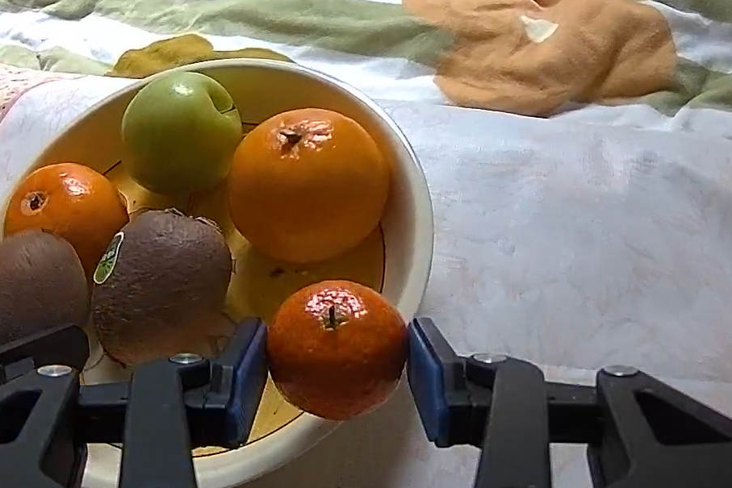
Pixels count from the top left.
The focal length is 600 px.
**Question:** Turn the picture upside down. Is the mandarin located at (x=307, y=183) now to the right or left of the green apple?
**Answer:** left

**Question:** Could the gripper sweep through the whole left half of the photo and hit the green apple?
**Answer:** yes

